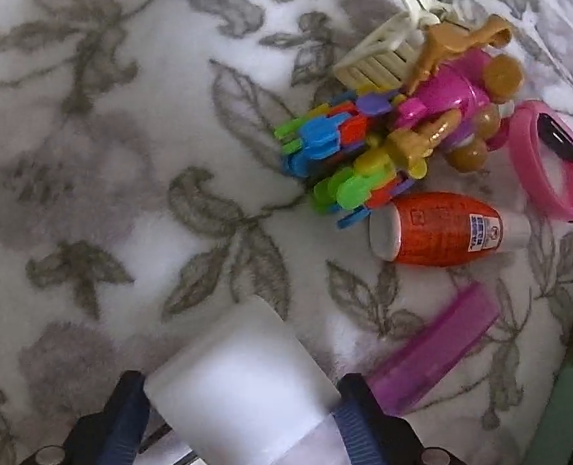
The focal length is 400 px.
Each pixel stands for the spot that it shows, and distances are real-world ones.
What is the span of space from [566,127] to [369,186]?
14.3cm

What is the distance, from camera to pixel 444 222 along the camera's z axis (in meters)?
0.132

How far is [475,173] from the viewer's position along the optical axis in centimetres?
16.5

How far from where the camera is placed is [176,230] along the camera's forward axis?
12.7 cm

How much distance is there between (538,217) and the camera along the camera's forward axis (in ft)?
0.569

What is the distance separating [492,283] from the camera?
15.8 centimetres

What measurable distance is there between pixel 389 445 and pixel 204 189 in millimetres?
96

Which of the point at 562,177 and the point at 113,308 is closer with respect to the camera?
the point at 113,308

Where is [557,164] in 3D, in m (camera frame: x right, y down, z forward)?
(0.152, -0.042, 0.185)

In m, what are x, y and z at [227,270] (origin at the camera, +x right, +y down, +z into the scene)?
(-0.019, 0.012, 0.129)

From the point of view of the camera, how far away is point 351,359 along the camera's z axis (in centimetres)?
13.5

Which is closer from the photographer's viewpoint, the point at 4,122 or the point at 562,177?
the point at 4,122

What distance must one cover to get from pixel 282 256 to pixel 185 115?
0.060 metres

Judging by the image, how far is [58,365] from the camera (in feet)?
0.355

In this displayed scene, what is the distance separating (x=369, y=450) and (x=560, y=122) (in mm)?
188

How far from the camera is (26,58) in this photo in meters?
0.122

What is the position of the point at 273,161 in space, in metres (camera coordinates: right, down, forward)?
(-0.004, -0.025, 0.140)

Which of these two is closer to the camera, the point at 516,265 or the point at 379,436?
the point at 379,436

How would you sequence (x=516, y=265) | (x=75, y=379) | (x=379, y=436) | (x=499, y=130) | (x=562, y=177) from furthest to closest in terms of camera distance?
(x=562, y=177) > (x=516, y=265) > (x=499, y=130) > (x=75, y=379) > (x=379, y=436)

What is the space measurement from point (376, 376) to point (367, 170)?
70 mm

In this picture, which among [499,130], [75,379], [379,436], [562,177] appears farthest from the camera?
[562,177]

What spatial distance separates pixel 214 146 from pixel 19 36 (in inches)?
3.85

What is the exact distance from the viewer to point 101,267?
118 millimetres
